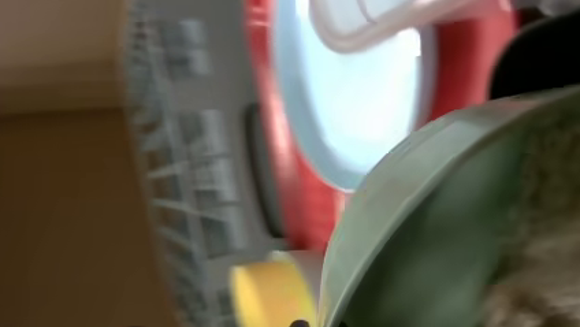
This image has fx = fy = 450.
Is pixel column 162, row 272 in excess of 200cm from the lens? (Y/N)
N
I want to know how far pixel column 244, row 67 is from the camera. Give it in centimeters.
roughly 47.9cm
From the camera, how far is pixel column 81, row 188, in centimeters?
roughly 98.9cm
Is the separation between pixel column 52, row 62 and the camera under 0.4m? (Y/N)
N
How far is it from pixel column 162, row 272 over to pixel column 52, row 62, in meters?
roughly 0.481m
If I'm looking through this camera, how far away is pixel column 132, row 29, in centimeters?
roughly 65.9cm
